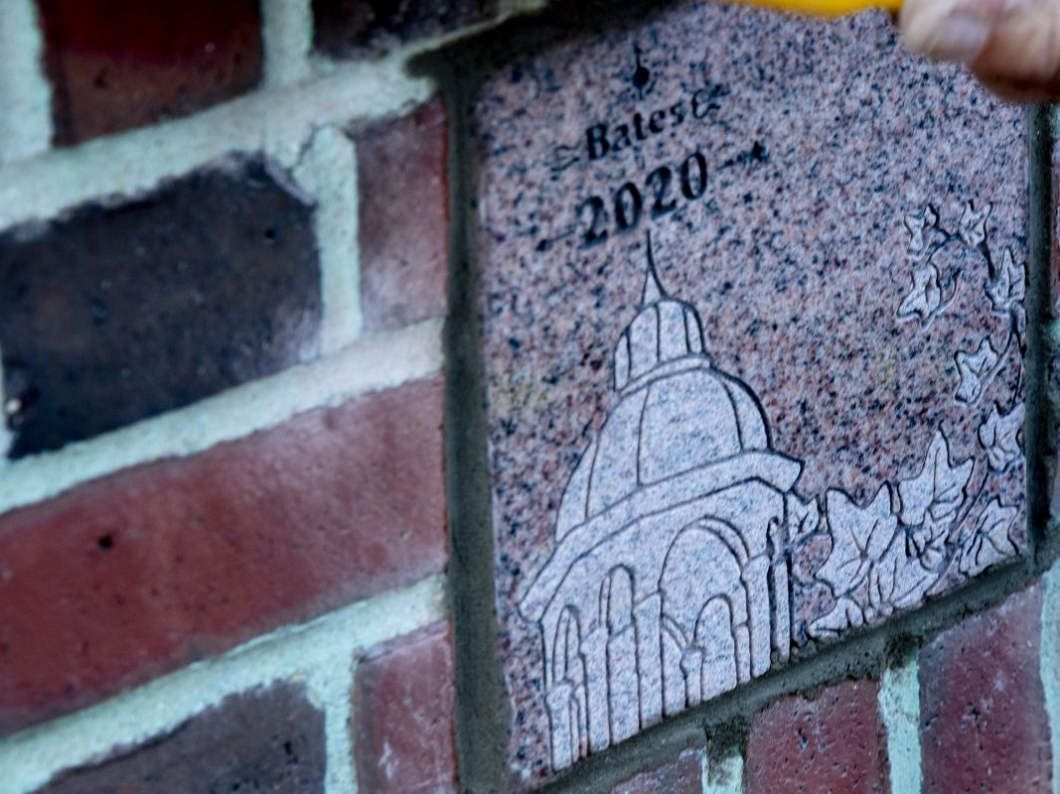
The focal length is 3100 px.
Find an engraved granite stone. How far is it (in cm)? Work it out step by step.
Pixel: (731, 348)
Endpoints: (663, 720), (788, 17)
Apparent size = √((788 − 663)² + (720 − 17)²) = 714 px
Real size ≈ 21.0 cm
Depth = focal length × real size ÷ apparent size = 3100 × 21.0 ÷ 714 = 91.2 cm
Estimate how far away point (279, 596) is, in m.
0.826
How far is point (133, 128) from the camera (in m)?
0.777
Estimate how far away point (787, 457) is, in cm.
93.4
